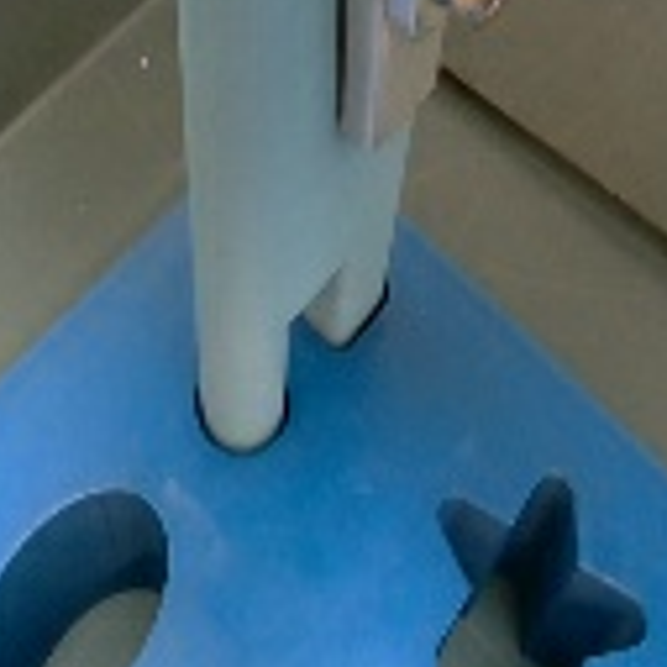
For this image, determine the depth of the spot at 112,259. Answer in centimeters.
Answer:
About 26.8 cm.
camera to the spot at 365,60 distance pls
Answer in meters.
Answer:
About 0.126 m.
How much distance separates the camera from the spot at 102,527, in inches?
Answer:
About 7.6 in.
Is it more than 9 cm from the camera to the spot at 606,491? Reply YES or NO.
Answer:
YES.
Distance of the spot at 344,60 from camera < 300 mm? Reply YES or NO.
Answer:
YES.
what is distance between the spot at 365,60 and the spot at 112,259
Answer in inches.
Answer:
About 6.4 in.
